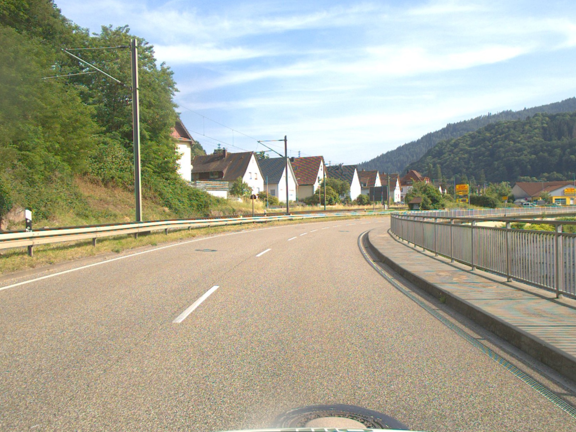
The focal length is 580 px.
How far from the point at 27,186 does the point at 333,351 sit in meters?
28.6

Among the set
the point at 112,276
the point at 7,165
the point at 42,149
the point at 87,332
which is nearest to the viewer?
the point at 87,332

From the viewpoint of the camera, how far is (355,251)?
23.0 m

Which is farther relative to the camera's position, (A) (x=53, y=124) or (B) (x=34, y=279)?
(A) (x=53, y=124)

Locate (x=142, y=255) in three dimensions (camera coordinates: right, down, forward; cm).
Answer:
(-465, 119, 1870)

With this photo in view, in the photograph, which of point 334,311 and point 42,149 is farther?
point 42,149

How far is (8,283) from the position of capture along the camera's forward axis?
11.4 m

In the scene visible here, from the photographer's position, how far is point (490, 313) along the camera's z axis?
8.06 m

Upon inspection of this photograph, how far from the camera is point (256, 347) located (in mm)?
6542

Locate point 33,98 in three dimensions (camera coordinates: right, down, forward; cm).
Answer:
(-1359, -598, 3119)

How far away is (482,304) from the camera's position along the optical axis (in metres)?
8.68

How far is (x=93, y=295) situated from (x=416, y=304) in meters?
5.60

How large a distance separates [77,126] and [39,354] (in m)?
32.6

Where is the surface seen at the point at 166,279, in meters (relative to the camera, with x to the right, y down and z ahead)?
(-2.64, 1.31, 12.66)

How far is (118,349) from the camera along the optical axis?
6305 mm

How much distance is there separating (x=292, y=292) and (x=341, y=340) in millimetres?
4184

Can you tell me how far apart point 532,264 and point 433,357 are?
4945 mm

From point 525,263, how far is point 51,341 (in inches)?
322

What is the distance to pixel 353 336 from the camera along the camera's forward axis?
7231 millimetres

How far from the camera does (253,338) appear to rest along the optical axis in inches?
277

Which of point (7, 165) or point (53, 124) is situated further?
point (53, 124)

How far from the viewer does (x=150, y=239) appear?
2285cm

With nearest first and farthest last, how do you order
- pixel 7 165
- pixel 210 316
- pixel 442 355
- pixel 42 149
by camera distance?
pixel 442 355 → pixel 210 316 → pixel 7 165 → pixel 42 149
